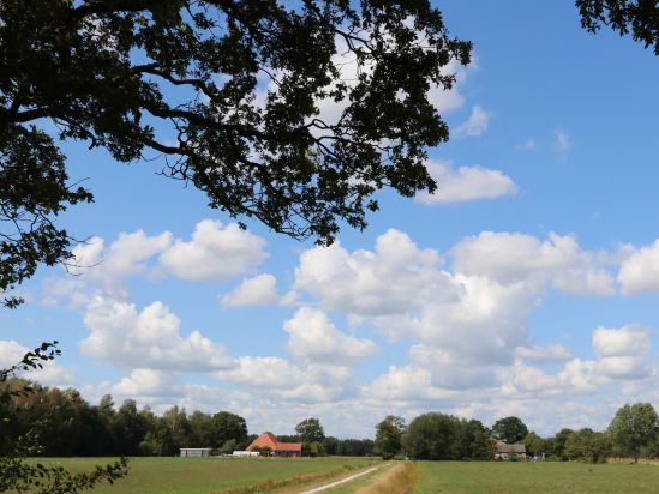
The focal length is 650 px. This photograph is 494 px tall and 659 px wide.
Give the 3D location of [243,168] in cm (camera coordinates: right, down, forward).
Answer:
(-149, -136, 1153)

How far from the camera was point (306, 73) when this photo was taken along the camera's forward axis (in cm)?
1018

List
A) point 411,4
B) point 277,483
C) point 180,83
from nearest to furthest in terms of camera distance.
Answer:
point 411,4 → point 180,83 → point 277,483

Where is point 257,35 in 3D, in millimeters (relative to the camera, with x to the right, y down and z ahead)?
(-1044, -3097, 9788)

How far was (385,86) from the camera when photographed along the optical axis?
10139 mm

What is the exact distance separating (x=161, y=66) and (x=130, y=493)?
142 ft

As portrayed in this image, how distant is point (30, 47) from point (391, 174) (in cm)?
539

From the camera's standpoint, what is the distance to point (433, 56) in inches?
384

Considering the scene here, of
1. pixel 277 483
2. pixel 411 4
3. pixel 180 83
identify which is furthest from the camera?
pixel 277 483

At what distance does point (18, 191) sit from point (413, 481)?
5516 centimetres

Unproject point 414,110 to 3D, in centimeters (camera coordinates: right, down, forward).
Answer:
(130, -206, 994)

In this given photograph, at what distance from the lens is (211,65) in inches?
403

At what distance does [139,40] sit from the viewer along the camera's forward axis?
9277 mm

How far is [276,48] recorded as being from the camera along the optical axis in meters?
9.98

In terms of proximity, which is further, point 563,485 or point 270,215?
point 563,485

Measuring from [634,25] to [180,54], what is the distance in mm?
6125

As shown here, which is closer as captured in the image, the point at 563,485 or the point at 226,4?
the point at 226,4

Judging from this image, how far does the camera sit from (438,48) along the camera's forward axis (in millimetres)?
9781

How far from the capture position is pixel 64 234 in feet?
37.3

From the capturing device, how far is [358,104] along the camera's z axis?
10320mm

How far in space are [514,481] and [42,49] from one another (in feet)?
214

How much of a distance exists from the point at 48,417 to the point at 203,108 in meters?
5.42

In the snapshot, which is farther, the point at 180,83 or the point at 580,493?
the point at 580,493
